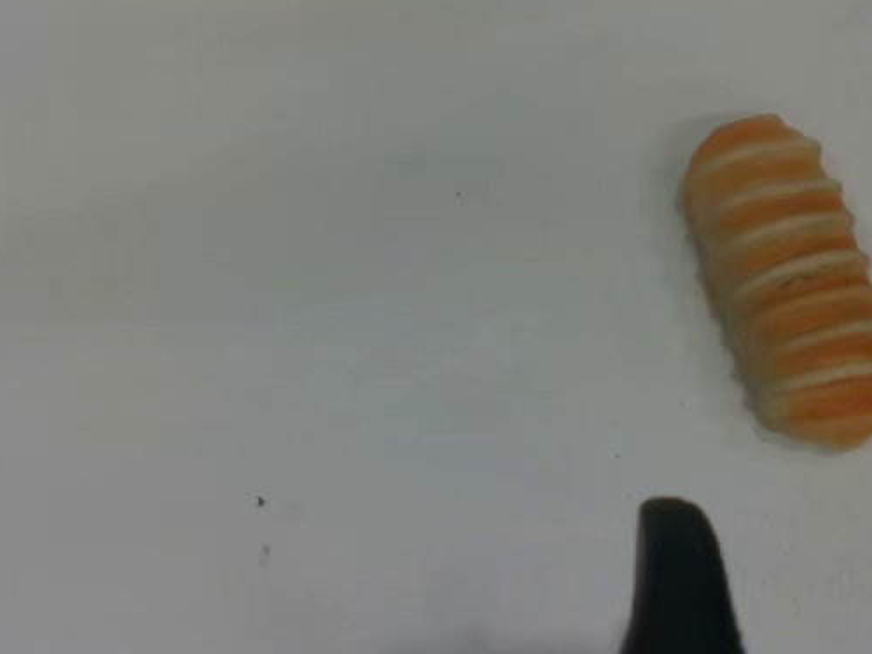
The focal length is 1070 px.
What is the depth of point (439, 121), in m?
0.49
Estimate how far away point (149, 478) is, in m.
0.44
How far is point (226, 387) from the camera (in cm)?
44.8
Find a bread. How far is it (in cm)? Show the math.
Pixel: (785, 266)
Opposite edges: (729, 125), (854, 444)
Span in the image = sqrt((854 - 729)^2 + (444 - 125)^2) = 343 px
Physical span: about 13.6 cm
Distance from the camera = focal length * physical span / span in the image = 1070 * 13.6 / 343 = 42.4 cm
